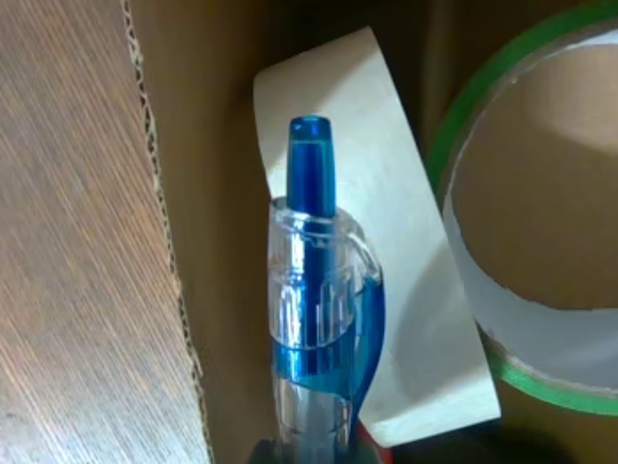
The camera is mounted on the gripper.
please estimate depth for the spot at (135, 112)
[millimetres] Around 196 mm.
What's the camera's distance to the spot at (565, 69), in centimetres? Looks like 16.1 cm.
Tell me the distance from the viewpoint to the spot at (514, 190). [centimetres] Around 17.1 cm.
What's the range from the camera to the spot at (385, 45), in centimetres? About 17.0 cm from the camera.
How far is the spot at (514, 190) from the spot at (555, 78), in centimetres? Somewhere around 3.3 cm.
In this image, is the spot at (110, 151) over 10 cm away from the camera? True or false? True
